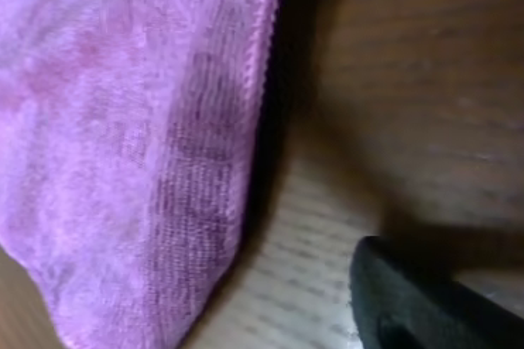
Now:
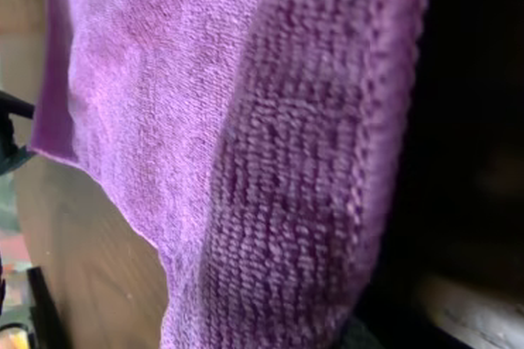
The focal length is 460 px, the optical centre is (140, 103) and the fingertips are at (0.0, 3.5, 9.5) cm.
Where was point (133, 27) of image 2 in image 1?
[35, 85]
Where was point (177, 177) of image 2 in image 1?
[55, 204]
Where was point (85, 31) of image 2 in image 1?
out of view
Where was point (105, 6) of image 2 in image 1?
[12, 64]
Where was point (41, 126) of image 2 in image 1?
out of view
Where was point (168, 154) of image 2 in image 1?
[50, 186]
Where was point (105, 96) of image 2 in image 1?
out of view
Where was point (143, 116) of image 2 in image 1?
[33, 155]
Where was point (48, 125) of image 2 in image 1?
out of view
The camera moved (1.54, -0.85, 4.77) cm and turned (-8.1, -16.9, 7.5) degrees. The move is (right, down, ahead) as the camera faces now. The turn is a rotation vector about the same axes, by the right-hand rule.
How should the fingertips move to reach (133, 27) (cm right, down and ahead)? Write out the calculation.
In image 1: (35, 85)
Lens distortion: small
With the camera's turn undone = (35, 85) rotated by (8.1, 16.9, -7.5) degrees = (166, 25)
Shift in x = 166 − 133 = 33 px
Pixels from centre = 166 − 140 = 26 px
Depth = (focal length × move right − pixels from centre × move ahead) / shift = (460 × 1.54 − 26 × 4.77) / 33 = (708.4 − 124.02) / 33 = 584.38 / 33 = 17.7 cm
Right of the camera = (x − centre x) × depth / focal length = (133 − 140) × 17.7 / 460 = -0.3 cm
Down from the camera = (y − centre y) × depth / focal length = (27 − 103) × 17.7 / 460 = -2.9 cm
From the fingertips = (right, down, depth) − fingertips = (-0.3, -2.9, 17.7) − (0.0, 3.5, 9.5) = (-0.3, -6.4, 8.2) cm
Would the fingertips close on that exact spot? no
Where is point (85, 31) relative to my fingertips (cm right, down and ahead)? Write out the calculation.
In image 1: out of view, so can't triangulate
Depth ≈ 21.5 cm
Right of the camera = (x − centre x) × depth / focal length = (85 − 140) × 21.5 / 460 = -2.6 cm
Down from the camera = (y − centre y) × depth / focal length = (31 − 103) × 21.5 / 460 = -3.4 cm
From the fingertips = (right, down, depth) − fingertips = (-2.6, -3.4, 21.5) − (0.0, 3.5, 9.5) = (-2.6, -6.9, 12.0) cm
Would the fingertips close on that exact spot? no
